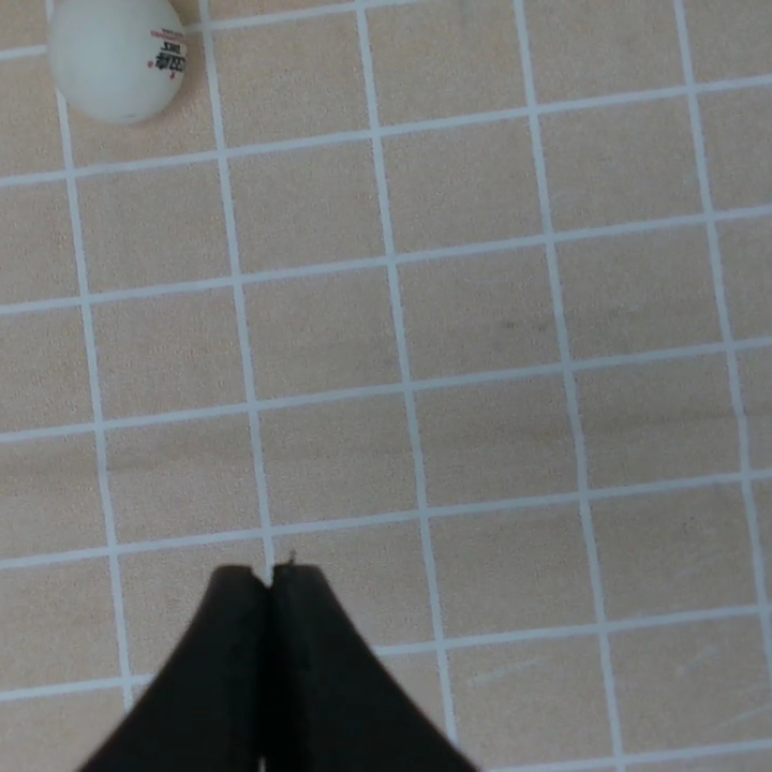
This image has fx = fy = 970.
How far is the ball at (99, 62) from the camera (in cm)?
26.9
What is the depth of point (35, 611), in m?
0.295
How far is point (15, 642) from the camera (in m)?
0.295
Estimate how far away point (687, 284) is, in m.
0.294
